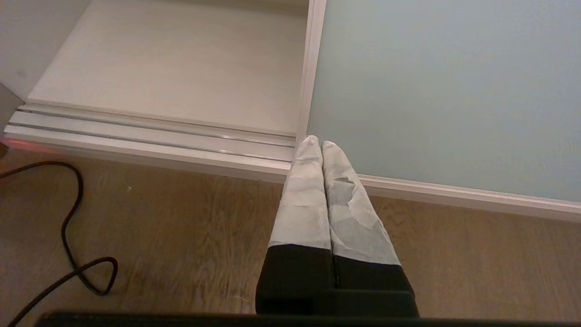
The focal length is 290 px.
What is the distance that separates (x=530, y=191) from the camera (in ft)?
2.25

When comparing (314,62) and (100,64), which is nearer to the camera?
(314,62)

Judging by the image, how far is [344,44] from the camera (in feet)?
1.18

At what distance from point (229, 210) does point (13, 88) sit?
0.62m

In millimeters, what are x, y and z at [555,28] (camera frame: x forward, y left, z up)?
(328, -297, 154)

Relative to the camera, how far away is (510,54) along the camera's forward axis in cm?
35.6

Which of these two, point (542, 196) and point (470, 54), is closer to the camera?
point (470, 54)

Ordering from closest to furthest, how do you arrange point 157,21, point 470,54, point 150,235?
point 470,54 → point 150,235 → point 157,21

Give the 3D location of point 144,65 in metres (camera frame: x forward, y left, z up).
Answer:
(0.810, 0.417, 0.277)

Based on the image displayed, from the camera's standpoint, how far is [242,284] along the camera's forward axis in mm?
665

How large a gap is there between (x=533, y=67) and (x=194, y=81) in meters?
0.73

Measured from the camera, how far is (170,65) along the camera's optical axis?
816 mm

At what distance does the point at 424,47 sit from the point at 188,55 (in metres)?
0.69

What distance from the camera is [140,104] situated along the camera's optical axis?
76.0cm

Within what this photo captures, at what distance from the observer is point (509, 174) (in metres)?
0.62

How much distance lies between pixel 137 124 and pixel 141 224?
0.824 feet

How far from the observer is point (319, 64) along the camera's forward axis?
1.282ft

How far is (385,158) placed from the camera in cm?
61.5

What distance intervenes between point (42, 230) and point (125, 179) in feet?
0.69

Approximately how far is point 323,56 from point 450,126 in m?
0.27

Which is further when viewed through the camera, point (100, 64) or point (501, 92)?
point (100, 64)

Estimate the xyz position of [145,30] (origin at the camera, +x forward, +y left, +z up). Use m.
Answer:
(0.865, 0.440, 0.401)

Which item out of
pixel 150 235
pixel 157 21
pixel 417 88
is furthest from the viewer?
pixel 157 21
